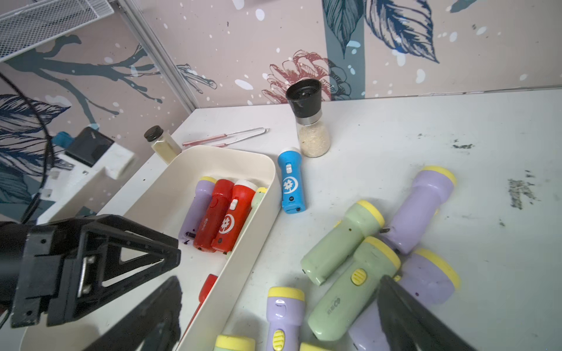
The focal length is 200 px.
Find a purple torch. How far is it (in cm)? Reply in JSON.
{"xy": [285, 299], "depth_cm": 22.4}
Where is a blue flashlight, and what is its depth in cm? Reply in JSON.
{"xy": [289, 160], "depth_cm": 36.7}
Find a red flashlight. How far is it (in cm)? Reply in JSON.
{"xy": [244, 188], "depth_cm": 34.5}
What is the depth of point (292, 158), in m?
0.37
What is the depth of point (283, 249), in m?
0.31
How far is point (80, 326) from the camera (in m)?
0.32
